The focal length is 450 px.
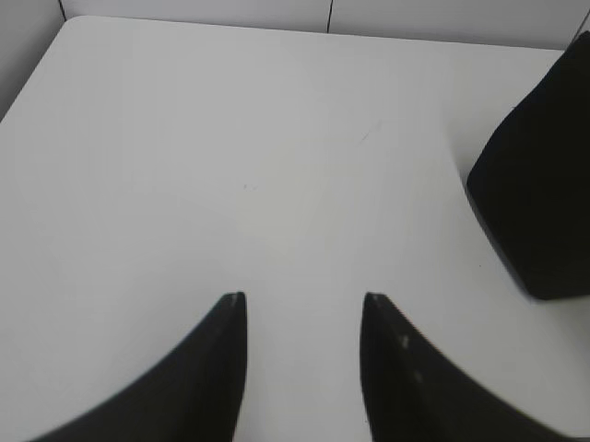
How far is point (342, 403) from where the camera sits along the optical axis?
0.329 metres

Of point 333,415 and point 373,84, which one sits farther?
point 373,84

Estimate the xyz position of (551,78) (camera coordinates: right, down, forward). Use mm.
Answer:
(211, -105, 376)

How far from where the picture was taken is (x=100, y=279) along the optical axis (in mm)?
382

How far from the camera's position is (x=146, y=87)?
1.837 ft

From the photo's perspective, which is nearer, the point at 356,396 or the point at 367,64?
the point at 356,396

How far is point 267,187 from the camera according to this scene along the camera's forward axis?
1.529ft

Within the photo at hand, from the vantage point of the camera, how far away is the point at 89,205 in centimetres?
43.3

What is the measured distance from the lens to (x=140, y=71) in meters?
0.582

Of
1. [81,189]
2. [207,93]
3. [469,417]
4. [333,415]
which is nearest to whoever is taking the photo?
[469,417]

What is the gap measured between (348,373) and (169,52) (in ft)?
1.570

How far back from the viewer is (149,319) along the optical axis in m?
0.361

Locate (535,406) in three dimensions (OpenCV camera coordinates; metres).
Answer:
(0.178, 0.149, 0.339)

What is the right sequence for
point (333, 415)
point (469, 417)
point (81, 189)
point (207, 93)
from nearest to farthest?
1. point (469, 417)
2. point (333, 415)
3. point (81, 189)
4. point (207, 93)

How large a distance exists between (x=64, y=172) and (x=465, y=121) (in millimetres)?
461

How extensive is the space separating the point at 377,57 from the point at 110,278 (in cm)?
46.8

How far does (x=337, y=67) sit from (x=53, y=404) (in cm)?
50.2

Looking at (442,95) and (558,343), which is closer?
(558,343)

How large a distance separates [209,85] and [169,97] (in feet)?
0.177

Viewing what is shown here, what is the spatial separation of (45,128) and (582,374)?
1.834ft

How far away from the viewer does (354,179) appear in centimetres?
48.4

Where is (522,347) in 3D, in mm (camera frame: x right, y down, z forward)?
(183, 115, 370)

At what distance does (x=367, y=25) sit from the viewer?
2.191 feet
